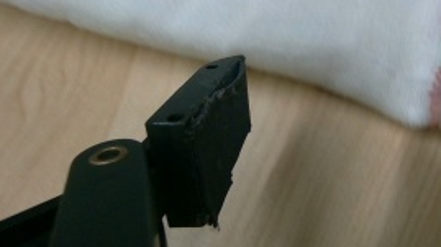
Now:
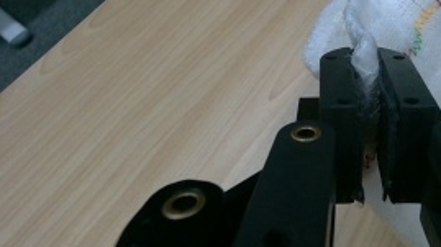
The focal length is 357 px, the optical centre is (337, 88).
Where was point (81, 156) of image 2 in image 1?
out of view
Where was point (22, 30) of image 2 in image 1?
out of view
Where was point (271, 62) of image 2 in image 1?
out of view
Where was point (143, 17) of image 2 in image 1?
out of view
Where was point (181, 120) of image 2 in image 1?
out of view
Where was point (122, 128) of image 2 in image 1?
out of view
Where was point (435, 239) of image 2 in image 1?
on the gripper
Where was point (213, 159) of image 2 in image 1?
out of view
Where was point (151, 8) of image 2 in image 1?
out of view
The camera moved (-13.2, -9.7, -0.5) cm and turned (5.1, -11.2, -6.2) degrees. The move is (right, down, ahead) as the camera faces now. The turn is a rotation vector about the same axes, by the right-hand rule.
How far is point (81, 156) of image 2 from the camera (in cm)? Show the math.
Same point in image 1: out of view, so can't triangulate
Estimated depth ~ 22.0 cm
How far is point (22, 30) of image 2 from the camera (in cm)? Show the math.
Same point in image 1: out of view, so can't triangulate
Estimated depth ~ 123.7 cm
